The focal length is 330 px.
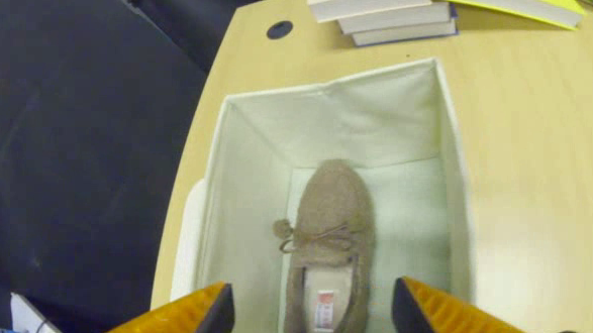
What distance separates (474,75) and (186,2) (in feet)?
2.41

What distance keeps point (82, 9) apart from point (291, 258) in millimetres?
833

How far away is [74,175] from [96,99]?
22.7 cm

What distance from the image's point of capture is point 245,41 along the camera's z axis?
2.069 feet

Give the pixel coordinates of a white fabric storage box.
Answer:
[453,151]

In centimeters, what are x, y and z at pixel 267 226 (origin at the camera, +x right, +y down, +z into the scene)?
(-3.1, 7.3, 34.3)

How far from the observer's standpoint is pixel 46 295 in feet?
2.03

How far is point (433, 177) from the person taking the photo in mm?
352

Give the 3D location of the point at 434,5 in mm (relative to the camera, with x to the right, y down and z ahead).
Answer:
(189, -256, 378)

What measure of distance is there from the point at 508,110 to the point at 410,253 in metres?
0.24

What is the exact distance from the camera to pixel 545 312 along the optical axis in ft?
0.75

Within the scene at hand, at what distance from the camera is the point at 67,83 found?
647mm

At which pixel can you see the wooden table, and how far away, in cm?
[564, 91], 33.0 cm

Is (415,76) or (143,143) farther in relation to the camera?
(143,143)

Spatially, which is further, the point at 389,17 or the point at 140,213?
the point at 140,213

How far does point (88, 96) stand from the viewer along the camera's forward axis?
0.70m

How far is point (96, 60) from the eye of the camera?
2.293ft

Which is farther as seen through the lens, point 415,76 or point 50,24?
point 50,24

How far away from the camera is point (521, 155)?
325 mm
